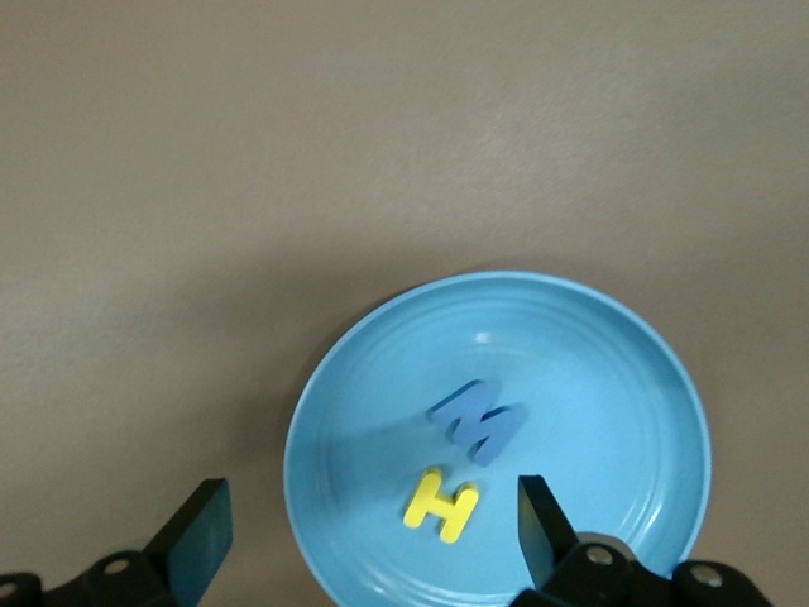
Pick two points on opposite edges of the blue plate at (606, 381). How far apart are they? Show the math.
Physical size ≈ 19.1 cm
Edges: (287, 439), (709, 439)
Size in pixels = 709 − 287 = 422 px
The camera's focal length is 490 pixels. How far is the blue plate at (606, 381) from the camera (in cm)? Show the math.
Depth = focal length × physical size ÷ size in pixels = 490 × 19.1 ÷ 422 = 22.2 cm
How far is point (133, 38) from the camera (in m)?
0.221
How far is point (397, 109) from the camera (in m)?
0.225
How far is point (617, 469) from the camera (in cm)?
24.5
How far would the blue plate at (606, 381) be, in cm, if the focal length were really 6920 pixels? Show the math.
Depth = focal length × physical size ÷ size in pixels = 6920 × 19.1 ÷ 422 = 313.2 cm
